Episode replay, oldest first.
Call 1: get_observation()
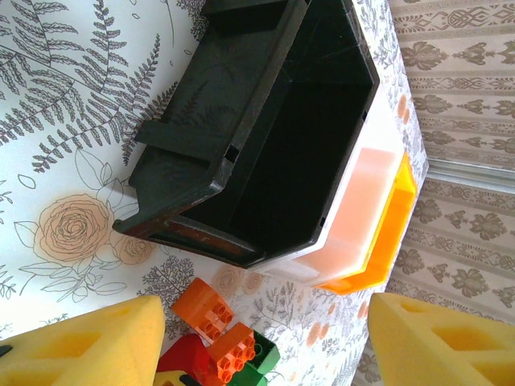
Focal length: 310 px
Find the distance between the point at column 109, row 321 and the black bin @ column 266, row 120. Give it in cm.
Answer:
Approximately 22.2 cm.
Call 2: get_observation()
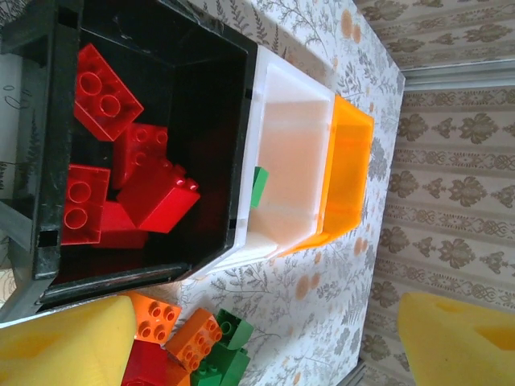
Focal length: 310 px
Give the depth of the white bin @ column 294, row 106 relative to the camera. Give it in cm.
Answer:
Approximately 31.9 cm.
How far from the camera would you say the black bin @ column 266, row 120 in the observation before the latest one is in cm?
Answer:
Approximately 27.1 cm.
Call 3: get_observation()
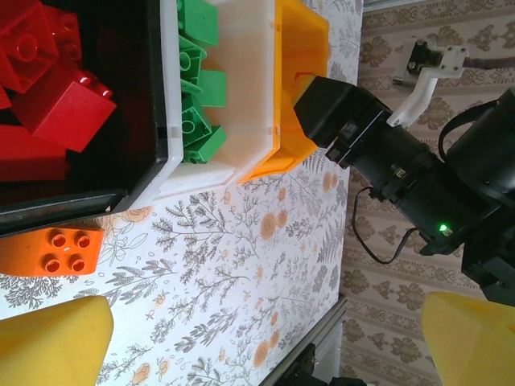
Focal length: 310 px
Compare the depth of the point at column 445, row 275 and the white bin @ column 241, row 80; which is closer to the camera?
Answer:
The white bin @ column 241, row 80.
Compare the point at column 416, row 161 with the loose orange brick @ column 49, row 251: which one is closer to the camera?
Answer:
The loose orange brick @ column 49, row 251.
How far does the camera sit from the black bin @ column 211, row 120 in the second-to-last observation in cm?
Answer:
Approximately 22.3 cm.
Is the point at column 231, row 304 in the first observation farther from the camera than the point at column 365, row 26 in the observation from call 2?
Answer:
No.
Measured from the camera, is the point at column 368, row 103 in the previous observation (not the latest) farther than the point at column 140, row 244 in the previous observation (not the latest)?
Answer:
Yes.
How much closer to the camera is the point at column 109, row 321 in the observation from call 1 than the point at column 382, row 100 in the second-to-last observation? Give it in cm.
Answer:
56.5 cm.
